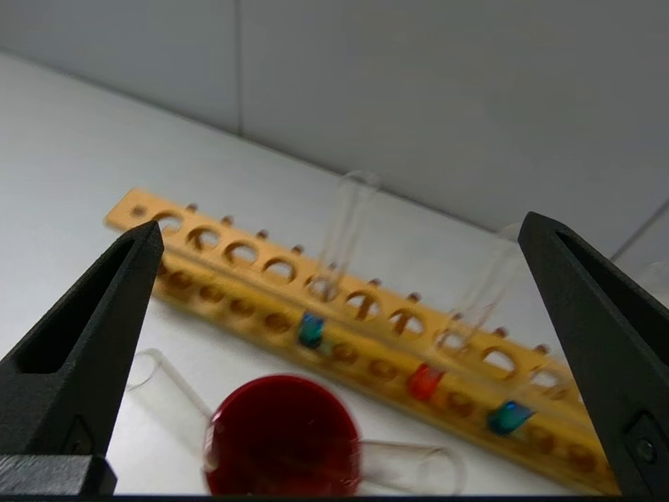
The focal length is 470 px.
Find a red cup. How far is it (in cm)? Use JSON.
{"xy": [284, 435], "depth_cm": 28.2}
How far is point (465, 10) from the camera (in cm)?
34.2
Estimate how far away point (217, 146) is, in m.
0.518
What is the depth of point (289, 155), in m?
0.524
